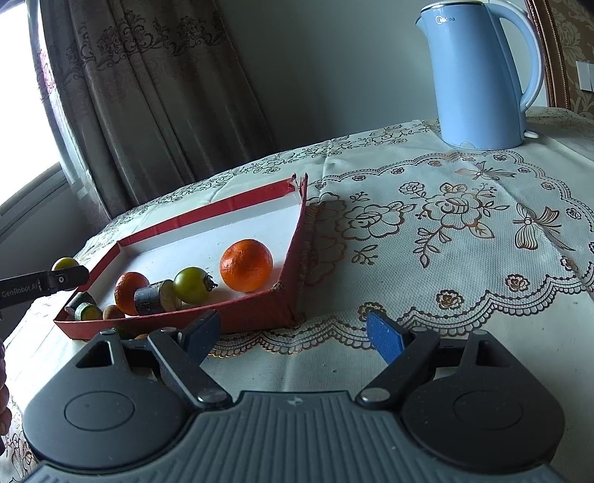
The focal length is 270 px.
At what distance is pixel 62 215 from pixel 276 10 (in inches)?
46.07

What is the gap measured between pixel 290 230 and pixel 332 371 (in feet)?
0.557

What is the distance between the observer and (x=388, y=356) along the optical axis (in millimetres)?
100

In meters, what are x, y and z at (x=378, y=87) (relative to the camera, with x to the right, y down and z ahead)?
(0.306, -0.586, 0.863)

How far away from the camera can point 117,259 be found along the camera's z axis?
1.235 ft

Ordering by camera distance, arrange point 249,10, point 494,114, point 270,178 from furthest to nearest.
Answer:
point 249,10 > point 270,178 > point 494,114

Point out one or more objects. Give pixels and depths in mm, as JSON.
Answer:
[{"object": "blue kettle", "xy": [479, 74], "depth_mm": 259}]

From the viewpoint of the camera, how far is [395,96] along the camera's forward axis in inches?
33.36

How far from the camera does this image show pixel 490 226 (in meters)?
0.189

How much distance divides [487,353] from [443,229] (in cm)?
16.1

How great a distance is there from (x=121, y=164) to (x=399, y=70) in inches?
38.76

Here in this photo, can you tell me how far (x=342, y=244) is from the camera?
0.240 metres

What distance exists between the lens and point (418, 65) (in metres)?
0.725

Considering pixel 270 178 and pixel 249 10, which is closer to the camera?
pixel 270 178

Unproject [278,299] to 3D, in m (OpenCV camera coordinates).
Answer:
(-0.010, 0.032, 0.171)

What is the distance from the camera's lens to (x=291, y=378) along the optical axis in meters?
0.148

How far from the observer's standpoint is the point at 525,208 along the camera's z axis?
183 millimetres

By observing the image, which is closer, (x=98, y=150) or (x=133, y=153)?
(x=98, y=150)
